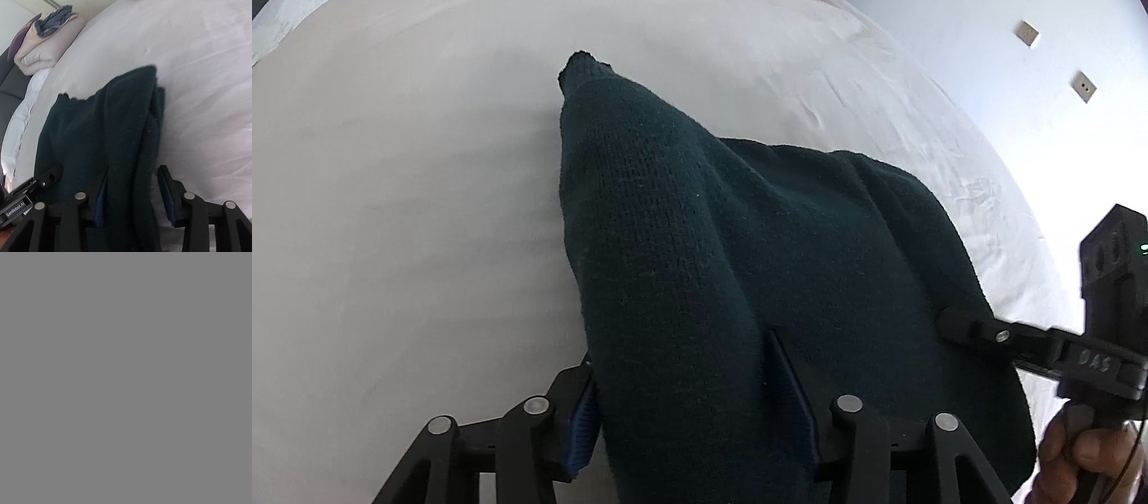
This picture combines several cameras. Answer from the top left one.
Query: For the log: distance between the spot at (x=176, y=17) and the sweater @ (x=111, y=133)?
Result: The spot at (x=176, y=17) and the sweater @ (x=111, y=133) are 0.279 m apart.
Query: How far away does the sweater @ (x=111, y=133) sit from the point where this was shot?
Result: From where the picture was taken, the sweater @ (x=111, y=133) is about 0.137 m away.
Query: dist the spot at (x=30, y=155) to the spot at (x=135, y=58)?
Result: The Euclidean distance from the spot at (x=30, y=155) to the spot at (x=135, y=58) measures 0.531 m.
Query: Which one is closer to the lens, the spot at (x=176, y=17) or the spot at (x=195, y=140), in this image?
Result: Of the spot at (x=176, y=17) and the spot at (x=195, y=140), the shallower in depth is the spot at (x=195, y=140).
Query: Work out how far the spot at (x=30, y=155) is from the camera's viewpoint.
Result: From where the picture was taken, the spot at (x=30, y=155) is about 0.482 m away.
